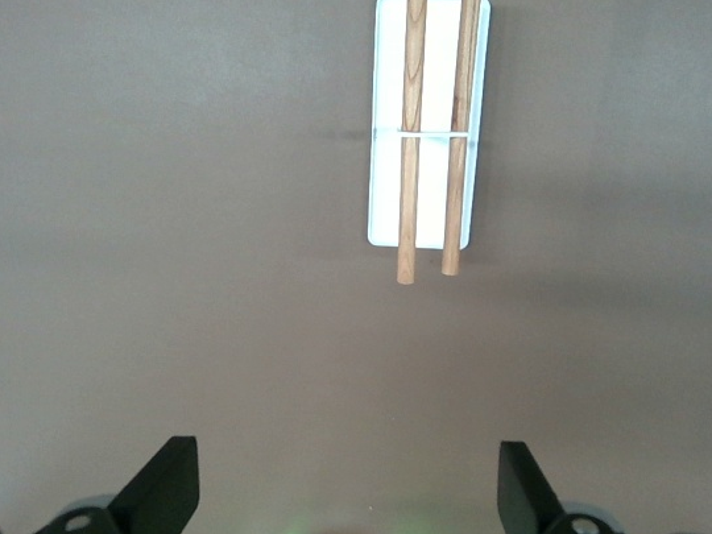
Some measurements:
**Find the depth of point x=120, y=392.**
63.1 centimeters

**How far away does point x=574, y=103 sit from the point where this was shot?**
49.1 centimeters

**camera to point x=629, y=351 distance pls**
55.7 centimeters

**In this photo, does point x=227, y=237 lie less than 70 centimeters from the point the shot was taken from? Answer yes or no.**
yes

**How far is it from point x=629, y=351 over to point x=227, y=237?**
46.5 centimeters

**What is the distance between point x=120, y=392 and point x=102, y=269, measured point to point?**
15.6 centimeters

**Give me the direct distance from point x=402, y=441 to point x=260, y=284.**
25.6 centimeters

